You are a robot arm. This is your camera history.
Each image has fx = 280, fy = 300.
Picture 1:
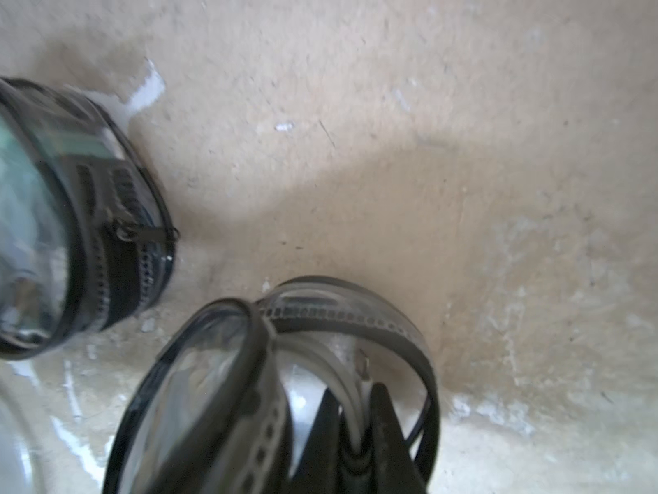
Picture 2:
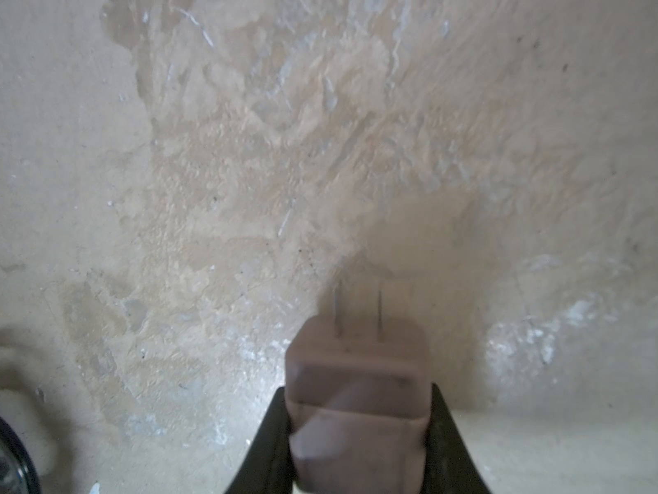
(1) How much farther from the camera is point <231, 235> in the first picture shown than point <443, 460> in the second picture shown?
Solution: 5.6 cm
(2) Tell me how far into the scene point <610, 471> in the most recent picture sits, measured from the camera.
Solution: 8.4 cm
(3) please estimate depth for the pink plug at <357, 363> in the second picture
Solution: 7.4 cm
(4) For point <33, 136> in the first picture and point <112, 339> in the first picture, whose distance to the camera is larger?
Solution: point <112, 339> in the first picture
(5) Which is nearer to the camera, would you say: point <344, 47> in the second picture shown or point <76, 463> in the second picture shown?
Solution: point <344, 47> in the second picture shown
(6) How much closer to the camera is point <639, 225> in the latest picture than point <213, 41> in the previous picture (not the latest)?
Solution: 4.0 cm
